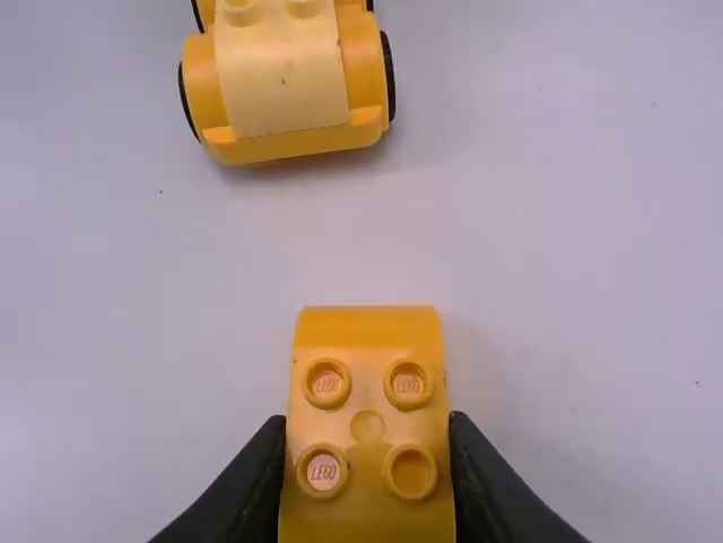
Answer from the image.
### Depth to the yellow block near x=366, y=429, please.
About 3.3 inches

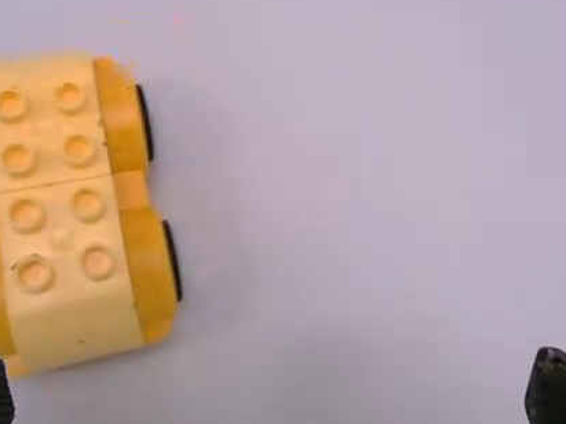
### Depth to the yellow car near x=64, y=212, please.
About 5.6 inches

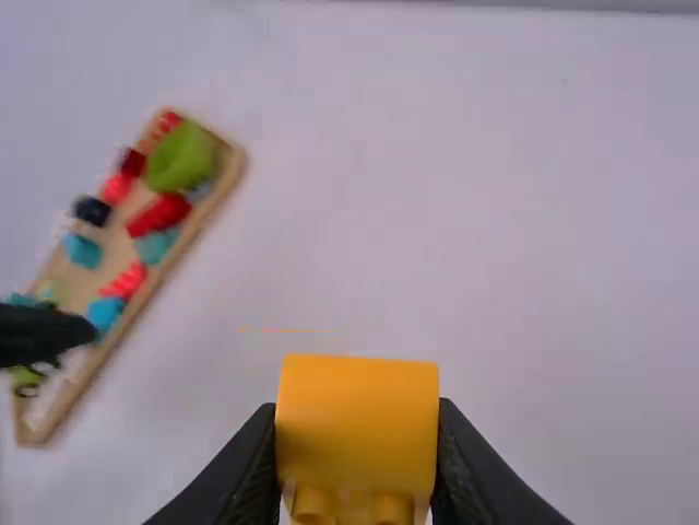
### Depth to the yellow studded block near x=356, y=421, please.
About 3.2 inches

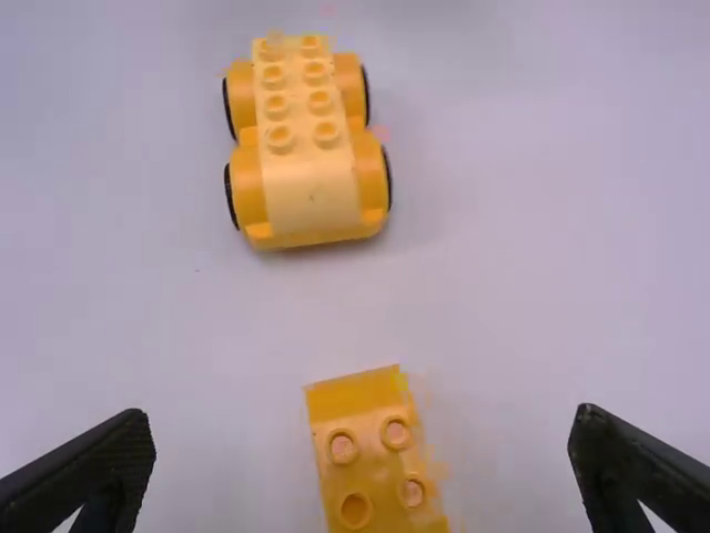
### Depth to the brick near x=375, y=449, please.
About 4.6 inches

